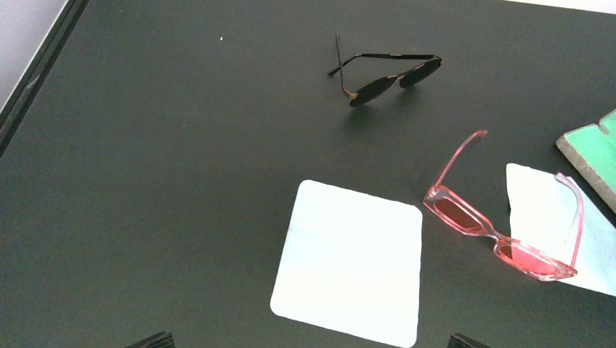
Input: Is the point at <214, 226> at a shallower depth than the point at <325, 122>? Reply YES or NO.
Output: YES
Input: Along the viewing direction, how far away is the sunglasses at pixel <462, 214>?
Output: 319 millimeters
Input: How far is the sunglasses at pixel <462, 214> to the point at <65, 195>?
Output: 393 millimeters
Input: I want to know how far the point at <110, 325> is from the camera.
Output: 257 millimeters
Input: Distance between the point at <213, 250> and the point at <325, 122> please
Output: 194 millimeters
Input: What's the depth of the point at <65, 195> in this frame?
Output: 303 millimeters
